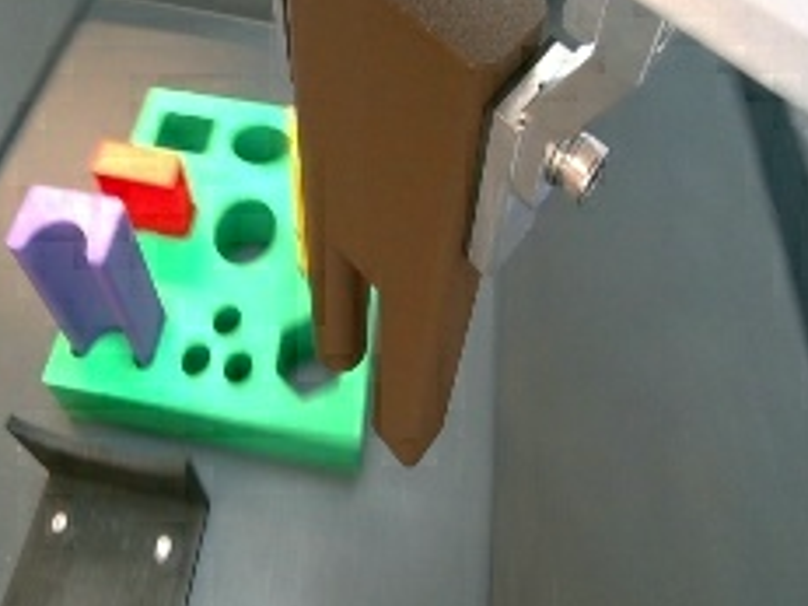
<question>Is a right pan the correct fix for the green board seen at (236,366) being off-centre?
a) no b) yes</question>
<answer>a) no</answer>
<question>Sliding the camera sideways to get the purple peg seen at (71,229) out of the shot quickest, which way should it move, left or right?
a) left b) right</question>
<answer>b) right</answer>
